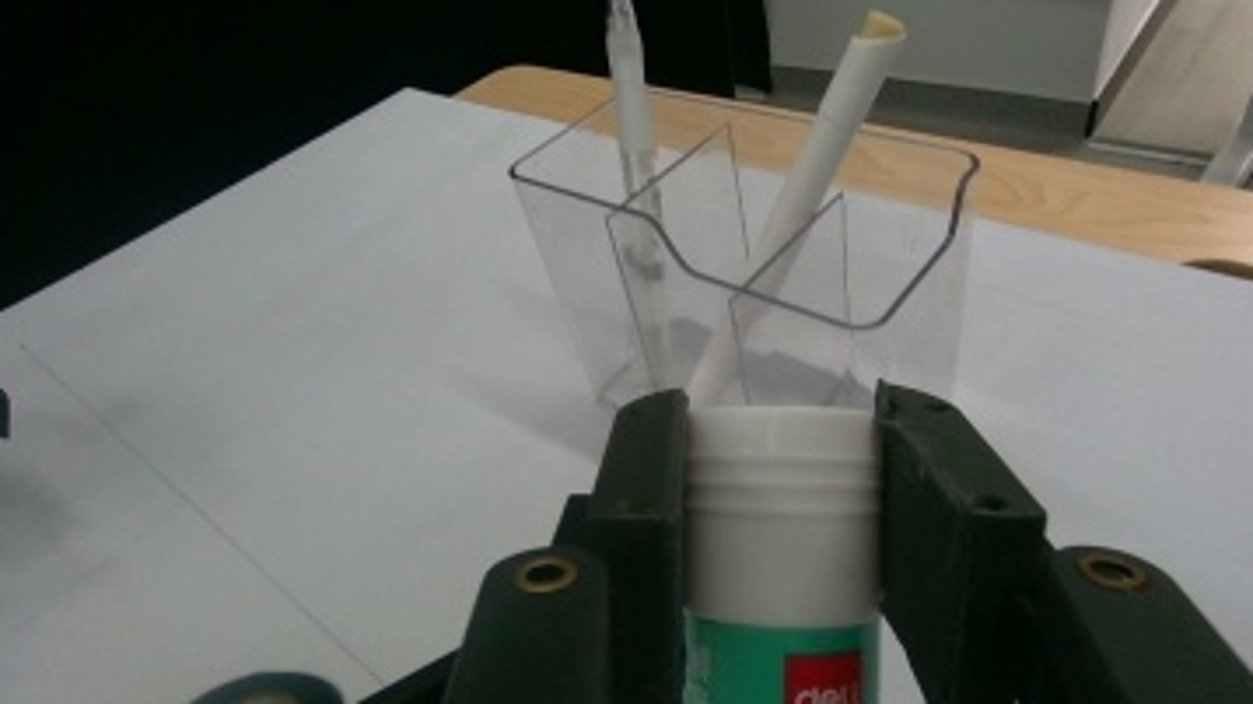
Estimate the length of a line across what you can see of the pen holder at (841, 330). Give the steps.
Actual size ≈ 13.1 cm
Edges: (540, 250), (967, 250)
Size in pixels = 967 - 540 = 427 px
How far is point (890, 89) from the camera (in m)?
1.707
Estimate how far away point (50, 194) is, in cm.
71.4
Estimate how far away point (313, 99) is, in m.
0.937
